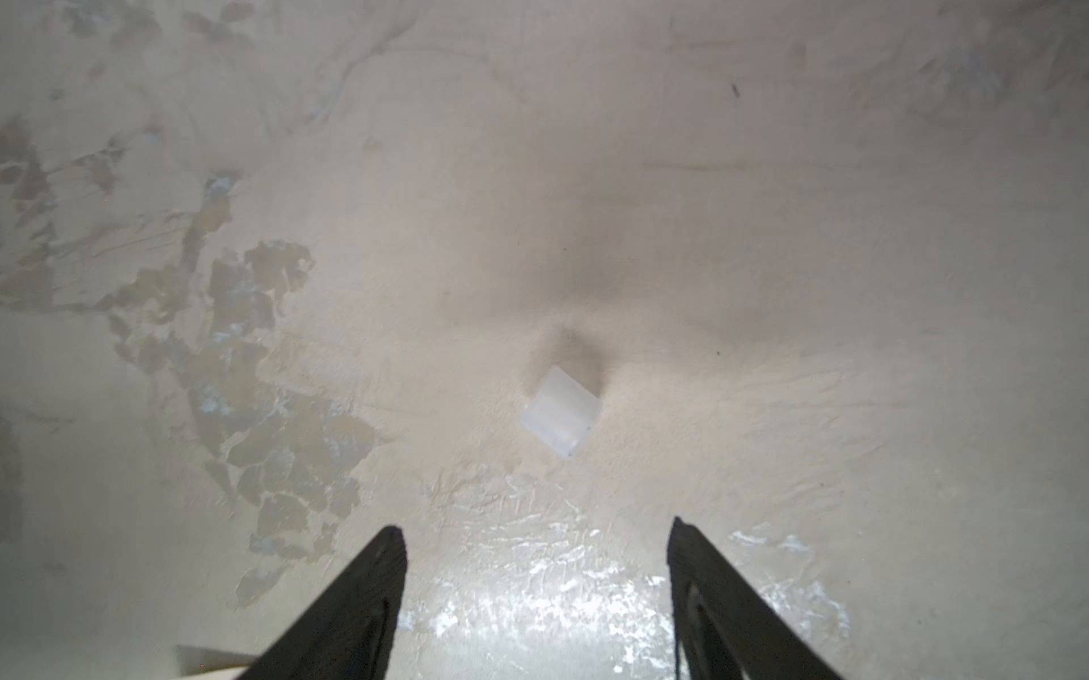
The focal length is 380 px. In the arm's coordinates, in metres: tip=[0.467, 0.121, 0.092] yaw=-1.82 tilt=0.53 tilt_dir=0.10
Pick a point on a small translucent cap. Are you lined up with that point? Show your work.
Small translucent cap: pixel (560, 409)
Where the gripper would land: (567, 466)
Offset right in the image ≈ -0.003 m
Offset up in the image ≈ 0.023 m
Image right, in the arm's axes = (cos(yaw), sin(yaw)) = (cos(-1.82), sin(-1.82)) = (-0.247, -0.969)
Image up, in the arm's axes = (-sin(yaw), cos(yaw)) = (0.969, -0.247)
Move = offset right * image right + offset up * image up = -0.003 * (-0.247, -0.969) + 0.023 * (0.969, -0.247) = (0.023, -0.003) m
Goal = tip + move = (0.467, 0.121) + (0.023, -0.003) = (0.490, 0.118) m
Distance to move = sqrt(0.023^2 + (-0.003)^2) = 0.023 m
Lined up (within 0.02 m)? 0.023 >= 0.02, so no
